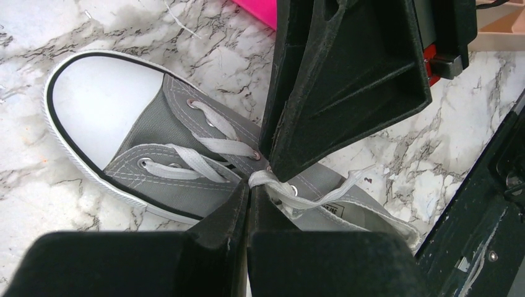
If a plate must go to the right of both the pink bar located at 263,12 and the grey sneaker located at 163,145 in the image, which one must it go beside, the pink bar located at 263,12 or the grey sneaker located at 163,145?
the pink bar
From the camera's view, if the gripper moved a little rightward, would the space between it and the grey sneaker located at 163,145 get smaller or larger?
larger
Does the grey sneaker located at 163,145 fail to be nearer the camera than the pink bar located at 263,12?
no
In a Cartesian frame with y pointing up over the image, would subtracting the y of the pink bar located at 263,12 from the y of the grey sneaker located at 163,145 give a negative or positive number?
negative
